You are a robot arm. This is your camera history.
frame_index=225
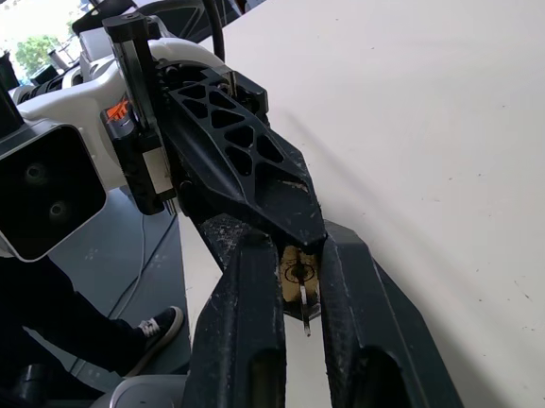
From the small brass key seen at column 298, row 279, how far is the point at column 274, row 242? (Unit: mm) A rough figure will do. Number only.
11

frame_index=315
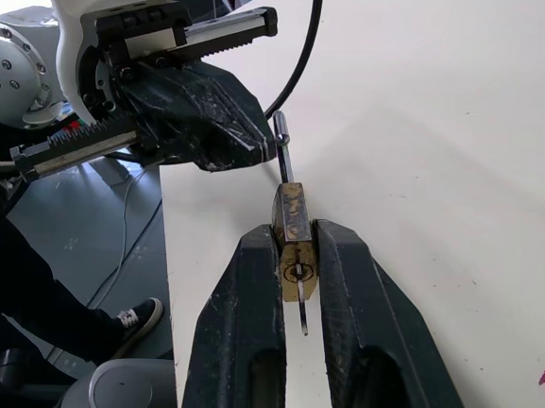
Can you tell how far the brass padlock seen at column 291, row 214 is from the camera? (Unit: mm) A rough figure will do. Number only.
96

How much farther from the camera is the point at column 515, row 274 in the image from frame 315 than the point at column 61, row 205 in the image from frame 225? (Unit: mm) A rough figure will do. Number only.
35

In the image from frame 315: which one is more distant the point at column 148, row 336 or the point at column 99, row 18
point at column 148, row 336

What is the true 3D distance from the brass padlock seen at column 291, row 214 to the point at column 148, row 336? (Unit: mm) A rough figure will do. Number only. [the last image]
1153

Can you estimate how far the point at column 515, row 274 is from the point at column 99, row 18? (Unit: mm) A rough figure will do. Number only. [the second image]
206

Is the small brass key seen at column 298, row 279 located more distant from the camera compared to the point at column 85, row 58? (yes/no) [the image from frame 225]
no

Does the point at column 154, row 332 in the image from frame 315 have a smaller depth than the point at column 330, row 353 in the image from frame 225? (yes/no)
no

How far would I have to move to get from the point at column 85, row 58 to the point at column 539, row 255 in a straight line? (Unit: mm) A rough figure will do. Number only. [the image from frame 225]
223

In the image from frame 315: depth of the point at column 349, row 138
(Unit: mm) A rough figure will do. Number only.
280

